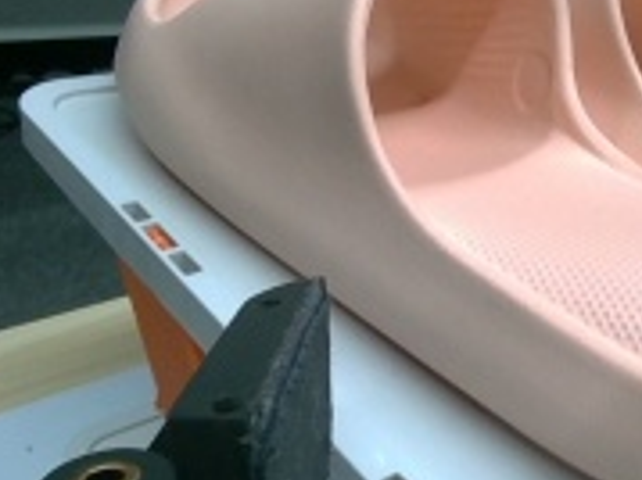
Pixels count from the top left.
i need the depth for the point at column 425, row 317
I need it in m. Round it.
Around 0.16 meters.
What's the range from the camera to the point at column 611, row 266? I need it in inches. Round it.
About 6 inches from the camera.
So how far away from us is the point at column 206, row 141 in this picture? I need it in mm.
208 millimeters or so.
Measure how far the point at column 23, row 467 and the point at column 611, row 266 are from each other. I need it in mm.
Looks like 288 millimeters.
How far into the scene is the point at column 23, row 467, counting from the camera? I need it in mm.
About 352 millimeters.
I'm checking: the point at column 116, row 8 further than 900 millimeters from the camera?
Yep
